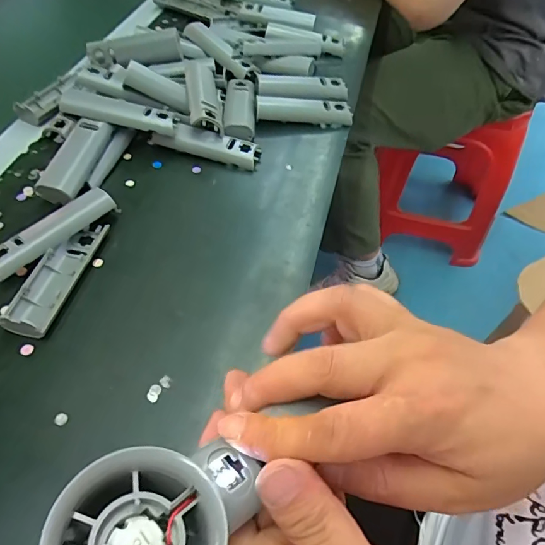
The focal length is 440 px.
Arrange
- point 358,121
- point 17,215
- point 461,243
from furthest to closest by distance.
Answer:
point 461,243 → point 358,121 → point 17,215

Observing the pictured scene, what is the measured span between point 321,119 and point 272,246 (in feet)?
0.622

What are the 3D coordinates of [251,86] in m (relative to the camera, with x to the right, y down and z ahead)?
(-0.024, -0.214, 0.502)

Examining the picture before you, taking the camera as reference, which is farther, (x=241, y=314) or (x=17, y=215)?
(x=17, y=215)

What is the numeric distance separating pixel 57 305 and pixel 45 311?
1.3 centimetres

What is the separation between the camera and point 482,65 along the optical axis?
879 millimetres

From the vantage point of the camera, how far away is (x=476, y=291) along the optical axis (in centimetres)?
144.2

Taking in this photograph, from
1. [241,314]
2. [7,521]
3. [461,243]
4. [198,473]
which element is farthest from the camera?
[461,243]

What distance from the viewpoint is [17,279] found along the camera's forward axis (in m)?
0.336

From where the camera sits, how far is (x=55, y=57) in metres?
1.404

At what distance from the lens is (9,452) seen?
0.847 ft

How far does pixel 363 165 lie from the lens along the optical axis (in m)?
0.978

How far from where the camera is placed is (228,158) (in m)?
0.426

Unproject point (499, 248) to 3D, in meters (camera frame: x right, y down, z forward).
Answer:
(0.716, -0.077, 1.376)

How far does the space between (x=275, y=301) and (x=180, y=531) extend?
0.648ft

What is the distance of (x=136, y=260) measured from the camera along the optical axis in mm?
345

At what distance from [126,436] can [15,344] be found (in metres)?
0.108

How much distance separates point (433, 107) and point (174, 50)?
65.3cm

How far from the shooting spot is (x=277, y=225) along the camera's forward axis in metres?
0.385

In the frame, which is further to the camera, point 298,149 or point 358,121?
point 358,121

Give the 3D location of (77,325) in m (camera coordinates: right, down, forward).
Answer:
(-0.139, 0.038, 0.311)

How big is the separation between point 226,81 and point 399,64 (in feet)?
1.780
